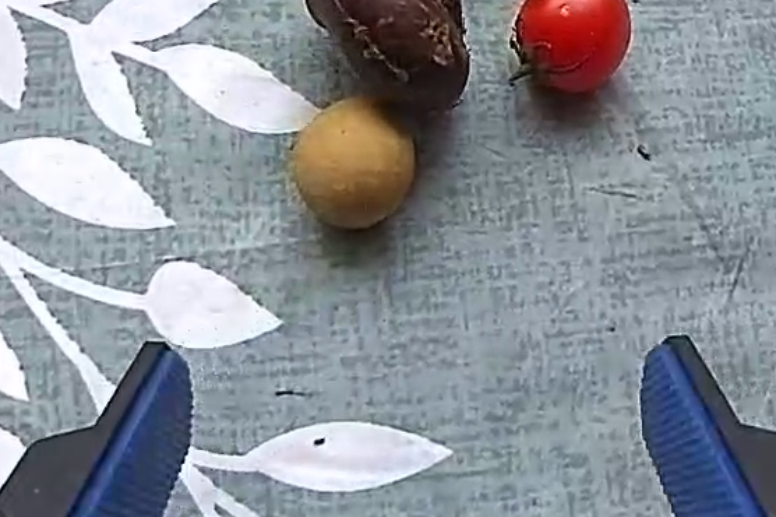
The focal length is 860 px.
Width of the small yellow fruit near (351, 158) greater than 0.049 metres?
Nope.
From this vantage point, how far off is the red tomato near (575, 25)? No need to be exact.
Approximately 0.19 metres.
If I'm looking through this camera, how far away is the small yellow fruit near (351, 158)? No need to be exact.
Approximately 0.17 metres.
